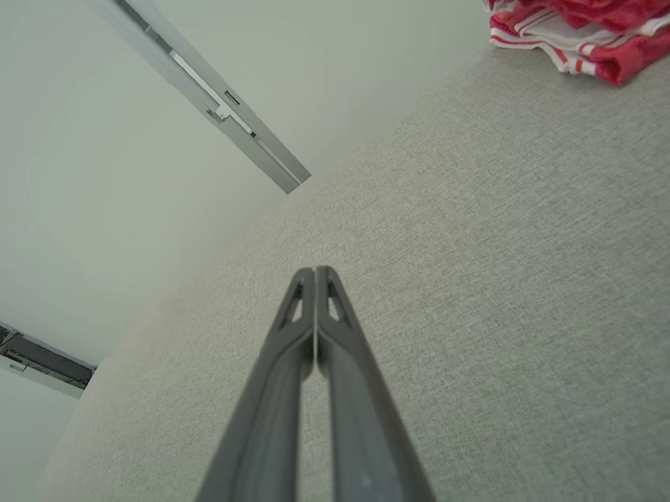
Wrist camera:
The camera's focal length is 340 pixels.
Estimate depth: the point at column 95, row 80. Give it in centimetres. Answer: 63.4 centimetres
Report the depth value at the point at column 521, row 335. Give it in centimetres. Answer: 17.2 centimetres
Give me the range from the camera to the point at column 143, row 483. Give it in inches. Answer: 11.3 inches
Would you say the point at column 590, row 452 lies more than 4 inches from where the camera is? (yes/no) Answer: yes
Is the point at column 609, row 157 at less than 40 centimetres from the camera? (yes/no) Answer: yes
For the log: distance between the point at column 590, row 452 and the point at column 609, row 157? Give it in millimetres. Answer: 150 millimetres
